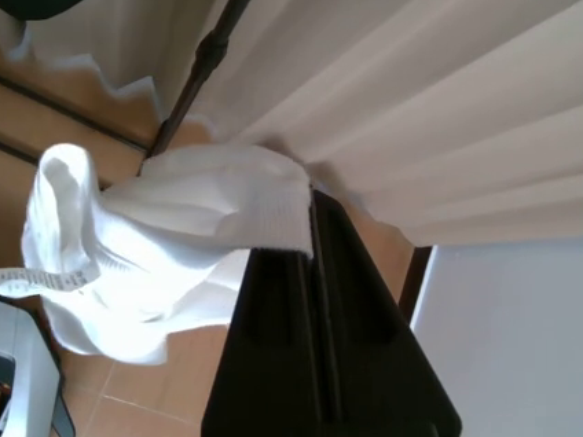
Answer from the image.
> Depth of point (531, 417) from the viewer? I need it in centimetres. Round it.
approx. 105 cm
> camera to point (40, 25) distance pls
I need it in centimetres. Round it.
approx. 103 cm
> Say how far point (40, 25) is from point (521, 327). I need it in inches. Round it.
approx. 55 in
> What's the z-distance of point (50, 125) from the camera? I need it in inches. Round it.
approx. 47 in
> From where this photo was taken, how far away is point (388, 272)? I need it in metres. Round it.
approx. 1.62 m
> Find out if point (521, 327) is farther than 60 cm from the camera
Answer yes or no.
yes
